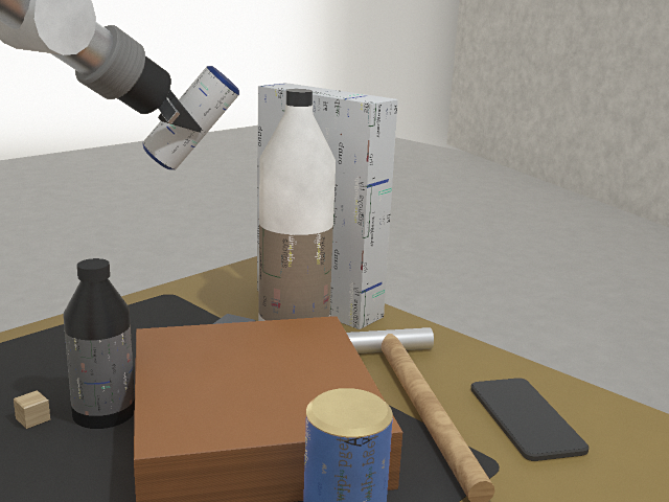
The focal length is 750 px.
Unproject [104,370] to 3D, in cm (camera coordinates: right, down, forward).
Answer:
(-22.3, 11.6, 73.0)

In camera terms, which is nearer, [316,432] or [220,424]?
[316,432]

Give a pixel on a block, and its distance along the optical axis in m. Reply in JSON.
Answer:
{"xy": [31, 409], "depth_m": 0.742}

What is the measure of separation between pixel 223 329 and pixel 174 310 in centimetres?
21.3

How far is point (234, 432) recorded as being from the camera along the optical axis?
25.41 inches

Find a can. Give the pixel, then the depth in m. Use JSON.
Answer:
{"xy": [202, 110], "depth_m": 0.923}

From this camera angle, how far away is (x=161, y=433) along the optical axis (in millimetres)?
640

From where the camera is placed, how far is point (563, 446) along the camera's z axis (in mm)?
739

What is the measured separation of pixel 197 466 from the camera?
0.62 metres

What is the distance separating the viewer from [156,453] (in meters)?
0.61

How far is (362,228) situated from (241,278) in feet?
0.90

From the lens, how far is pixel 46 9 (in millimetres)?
741

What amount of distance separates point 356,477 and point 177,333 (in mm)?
333

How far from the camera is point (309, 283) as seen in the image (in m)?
0.88

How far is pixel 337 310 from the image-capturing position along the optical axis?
1.00m

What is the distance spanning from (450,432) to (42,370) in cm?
46.2

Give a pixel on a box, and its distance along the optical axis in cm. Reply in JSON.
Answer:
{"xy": [237, 407], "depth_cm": 68.3}

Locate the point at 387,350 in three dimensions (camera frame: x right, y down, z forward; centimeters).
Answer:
(6.3, 11.8, 89.4)

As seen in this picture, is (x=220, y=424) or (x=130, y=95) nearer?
(x=220, y=424)

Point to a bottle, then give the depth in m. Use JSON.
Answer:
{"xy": [98, 349], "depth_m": 0.721}

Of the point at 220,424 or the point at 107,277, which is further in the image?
the point at 107,277
